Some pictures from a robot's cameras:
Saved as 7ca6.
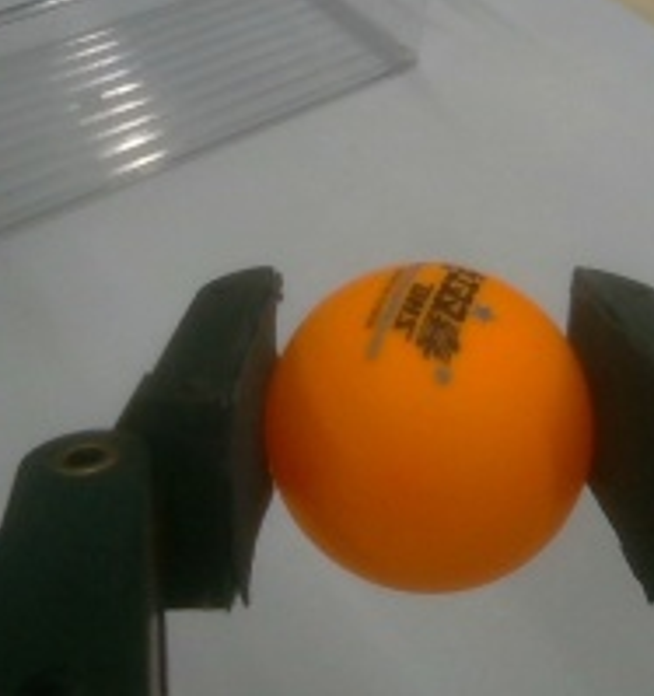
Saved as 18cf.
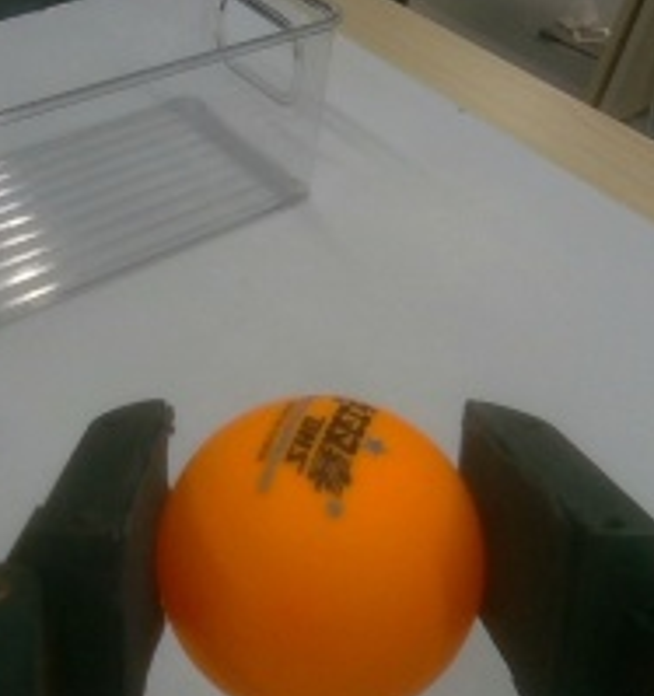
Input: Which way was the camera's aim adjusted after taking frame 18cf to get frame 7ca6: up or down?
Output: down
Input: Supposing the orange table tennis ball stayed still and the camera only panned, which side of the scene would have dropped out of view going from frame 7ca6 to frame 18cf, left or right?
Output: left
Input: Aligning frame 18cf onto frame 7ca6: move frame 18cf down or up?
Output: up
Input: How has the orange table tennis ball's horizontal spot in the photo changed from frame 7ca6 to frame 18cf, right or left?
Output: left
